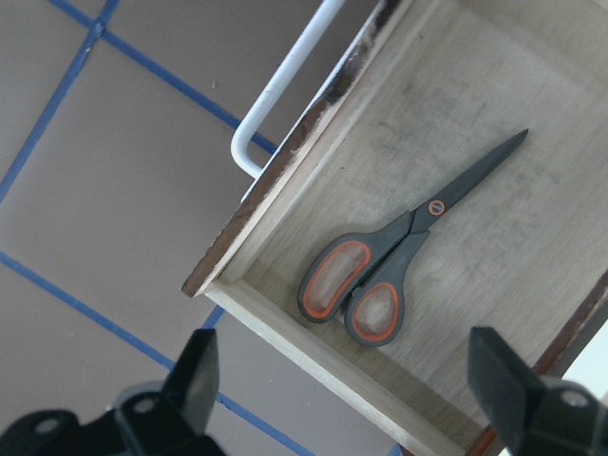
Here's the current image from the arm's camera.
- How far are you from the drawer at (444, 78)? Measure from the fingertips. Use centimetres. Reply in plain English.
- About 21.9 cm from the drawer at (444, 78).
- left or right of the jaws: the scissors at (355, 275)
Reply in plain English.
- Right!
- Along the line the hand is pointing, how far ahead of the fingertips does the scissors at (355, 275) lie, in centimetres? Reply in plain English.
- The scissors at (355, 275) is 14.9 cm ahead.
